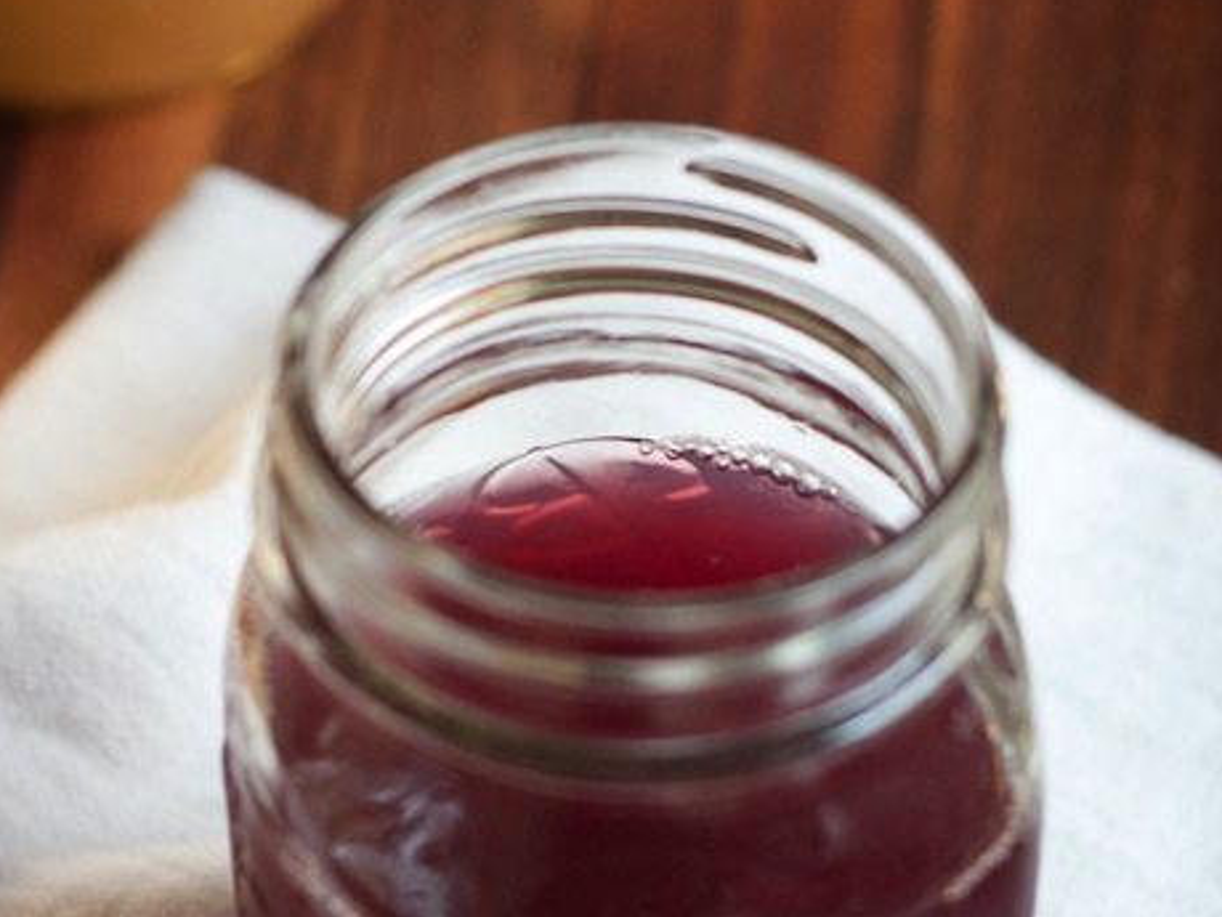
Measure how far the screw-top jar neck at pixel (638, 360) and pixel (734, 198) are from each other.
27mm
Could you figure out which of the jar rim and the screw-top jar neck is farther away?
the screw-top jar neck
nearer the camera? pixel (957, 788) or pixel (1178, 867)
pixel (957, 788)
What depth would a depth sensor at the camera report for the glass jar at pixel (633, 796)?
479mm
